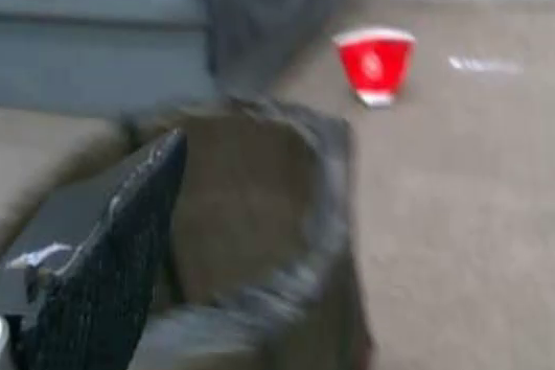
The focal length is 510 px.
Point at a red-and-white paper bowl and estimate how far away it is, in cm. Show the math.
Location: (376, 52)
Edge pixels: (344, 67), (408, 67)
Size in pixels = 408 - 344 = 64 px
True size ≈ 12.6 cm
Depth = focal length · true size / size in pixels = 510 · 12.6 / 64 = 100.4 cm
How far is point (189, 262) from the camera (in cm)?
47.1
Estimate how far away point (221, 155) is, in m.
0.438
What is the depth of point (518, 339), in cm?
56.2
